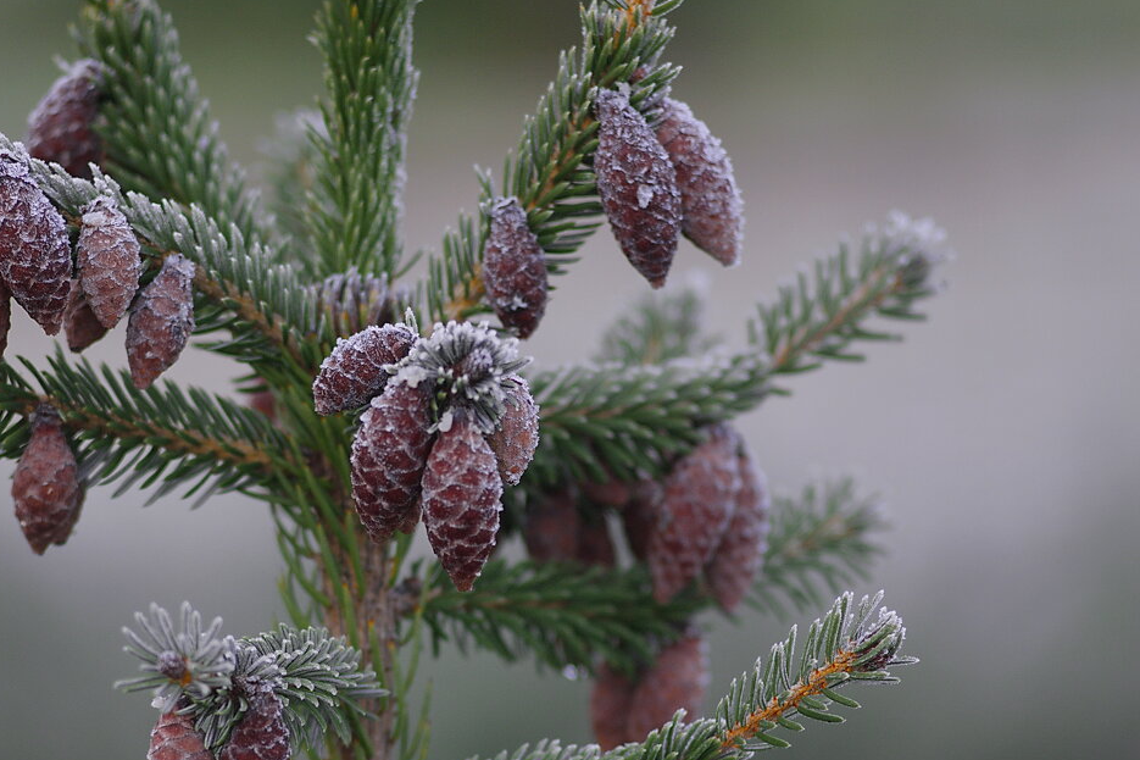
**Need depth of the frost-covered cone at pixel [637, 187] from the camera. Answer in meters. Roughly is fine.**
0.35 meters

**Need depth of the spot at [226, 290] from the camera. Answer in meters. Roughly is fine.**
0.38 meters

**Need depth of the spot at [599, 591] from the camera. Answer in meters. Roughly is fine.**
0.46 meters

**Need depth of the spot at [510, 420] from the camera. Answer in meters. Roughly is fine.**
0.32 meters

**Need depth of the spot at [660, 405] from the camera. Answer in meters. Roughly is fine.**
0.45 meters

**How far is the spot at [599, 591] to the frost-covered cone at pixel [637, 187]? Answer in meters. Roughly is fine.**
0.14 meters

